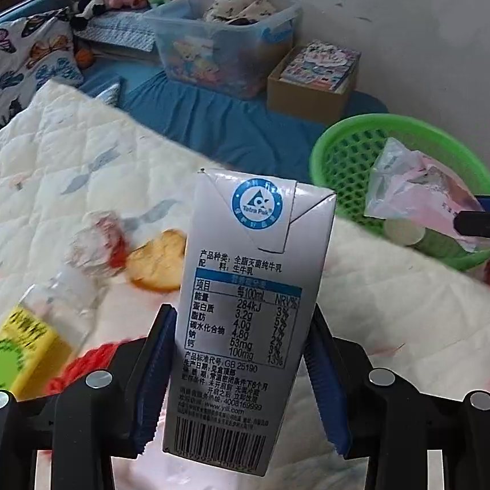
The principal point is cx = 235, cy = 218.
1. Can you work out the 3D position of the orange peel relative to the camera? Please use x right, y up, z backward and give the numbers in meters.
(-0.064, -0.031, -0.284)
